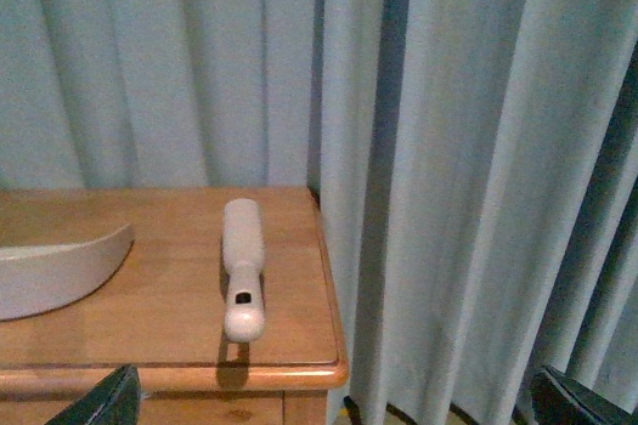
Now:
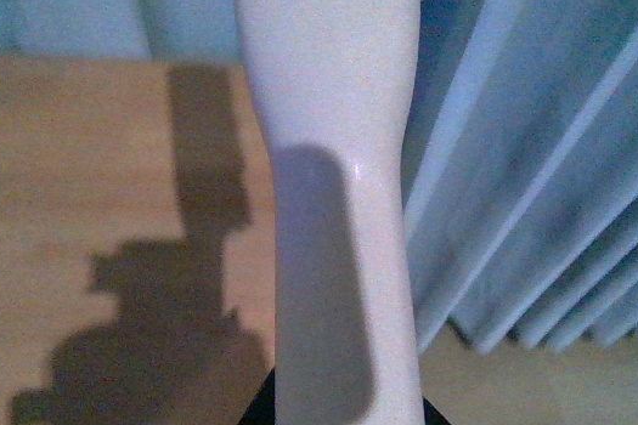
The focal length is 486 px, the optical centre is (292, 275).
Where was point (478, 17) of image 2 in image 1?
[398, 129]
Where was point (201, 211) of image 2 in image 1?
hidden
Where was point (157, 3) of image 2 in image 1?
[214, 151]
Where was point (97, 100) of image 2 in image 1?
[176, 205]
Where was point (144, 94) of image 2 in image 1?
[204, 201]
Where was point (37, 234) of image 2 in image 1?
[137, 260]
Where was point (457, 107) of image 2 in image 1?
[402, 187]
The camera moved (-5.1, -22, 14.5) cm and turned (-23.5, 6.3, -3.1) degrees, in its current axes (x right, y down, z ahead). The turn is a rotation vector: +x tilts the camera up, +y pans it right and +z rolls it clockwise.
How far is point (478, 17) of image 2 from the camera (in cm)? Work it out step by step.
Match in image 1: (398, 129)
Lens distortion: small
Without the rotation = (398, 129) rotated by (23.5, -6.3, 3.1) degrees = (377, -122)
Shift in y = -122 - 17 = -139 px
Pixels from centre = -122 - 275 = -397 px
Depth = (focal length * move down - pixels from centre * move ahead) / shift = (486 * (-22) - (-397) * 14.5) / (-139) = (-10692 - (-5756.5)) / (-139) = -4935.5 / (-139) = 35.5 cm
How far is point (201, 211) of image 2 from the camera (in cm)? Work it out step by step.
Match in image 1: hidden, so can't triangulate
Depth ≈ 37.1 cm
